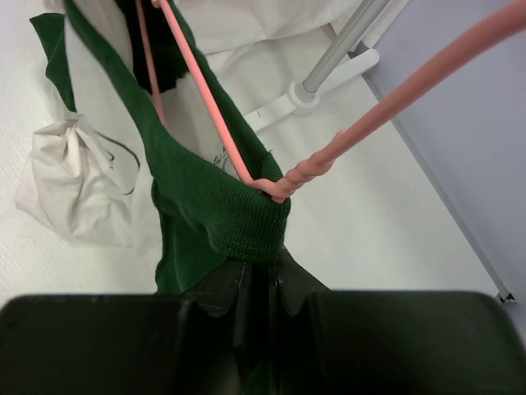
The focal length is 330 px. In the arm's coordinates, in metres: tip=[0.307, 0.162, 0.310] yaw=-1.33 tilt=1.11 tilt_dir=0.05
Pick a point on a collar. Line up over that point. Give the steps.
Collar: at (238, 218)
Spot straight below the gripper: (183, 260)
Offset right in the picture ~ -0.021 m (as if seen from straight overhead; perspective puts the point's pixel right of the landing spot)
Offset up in the picture ~ 0.004 m
Picture right, in the arm's axes = (cos(yaw), sin(yaw)) = (cos(-1.33), sin(-1.33)) = (0.238, -0.971)
Picture up, in the arm's axes = (-sin(yaw), cos(yaw)) = (0.971, 0.238)
Move = offset right * picture right + offset up * picture up = -0.021 * (0.238, -0.971) + 0.004 * (0.971, 0.238) = (-0.001, 0.021) m
New position = tip + move = (0.307, 0.162) + (-0.001, 0.021) = (0.306, 0.183) m
Length of the move = sqrt((-0.001)**2 + 0.021**2) = 0.021 m
Lined up to begin with (within 0.02 m)? 0.021 >= 0.02, so no
